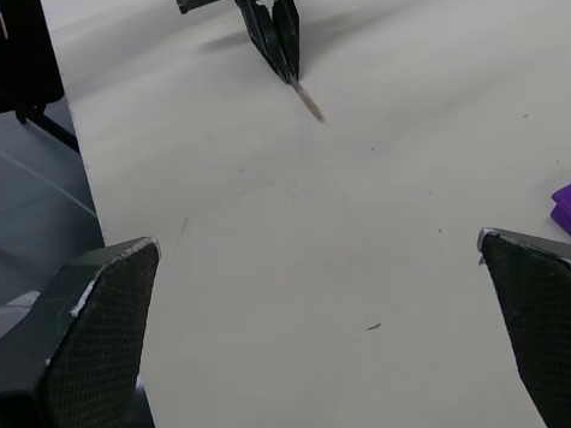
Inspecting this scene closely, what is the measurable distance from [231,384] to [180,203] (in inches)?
4.58

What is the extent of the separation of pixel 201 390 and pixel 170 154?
16.1cm

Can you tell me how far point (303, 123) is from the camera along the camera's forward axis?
306 mm

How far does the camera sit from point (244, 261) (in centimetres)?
24.3

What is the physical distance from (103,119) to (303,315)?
223 millimetres

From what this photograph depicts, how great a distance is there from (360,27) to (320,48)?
4.0 cm

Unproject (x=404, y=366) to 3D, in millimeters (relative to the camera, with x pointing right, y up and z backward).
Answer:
(49, -63, -195)

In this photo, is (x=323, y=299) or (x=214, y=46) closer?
(x=323, y=299)

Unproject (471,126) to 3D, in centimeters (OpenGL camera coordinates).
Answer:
(11.0, 5.1, -28.0)

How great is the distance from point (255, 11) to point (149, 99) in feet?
0.332

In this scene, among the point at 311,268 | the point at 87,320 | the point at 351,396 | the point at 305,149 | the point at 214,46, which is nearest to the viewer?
the point at 87,320

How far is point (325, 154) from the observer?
0.934 feet

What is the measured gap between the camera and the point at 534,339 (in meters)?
0.084

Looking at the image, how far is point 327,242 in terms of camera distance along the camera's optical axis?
243mm

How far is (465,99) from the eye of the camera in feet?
0.974

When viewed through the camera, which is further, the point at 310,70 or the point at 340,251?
the point at 310,70

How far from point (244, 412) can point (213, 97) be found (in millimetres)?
224

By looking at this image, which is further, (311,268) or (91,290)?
(311,268)

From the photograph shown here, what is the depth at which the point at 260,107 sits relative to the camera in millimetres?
324

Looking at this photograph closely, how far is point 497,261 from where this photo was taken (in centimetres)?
9.9

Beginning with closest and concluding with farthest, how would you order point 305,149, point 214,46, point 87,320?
point 87,320 < point 305,149 < point 214,46

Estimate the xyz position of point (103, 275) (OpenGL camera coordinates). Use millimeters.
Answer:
(-28, -10, -73)

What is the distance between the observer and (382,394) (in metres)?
0.189
